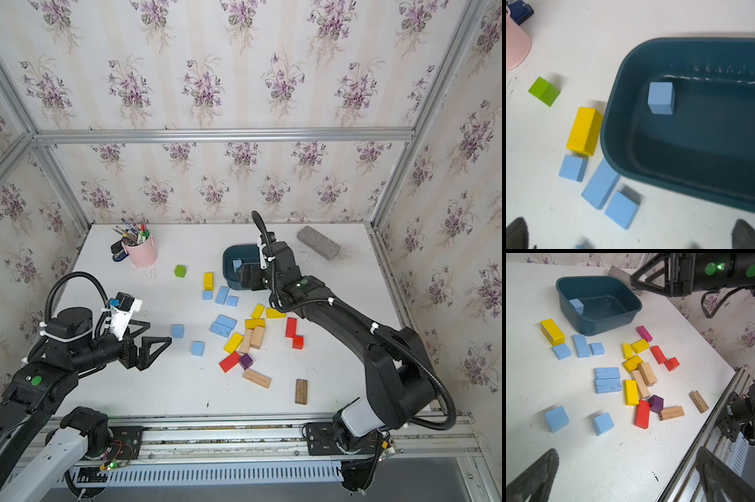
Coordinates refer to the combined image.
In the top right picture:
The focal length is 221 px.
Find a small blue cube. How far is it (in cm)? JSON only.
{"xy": [572, 168], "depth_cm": 30.0}
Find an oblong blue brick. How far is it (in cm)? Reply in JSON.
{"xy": [600, 183], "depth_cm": 28.0}
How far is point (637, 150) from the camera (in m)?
0.296
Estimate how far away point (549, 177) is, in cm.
32.0
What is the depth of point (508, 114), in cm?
39.5
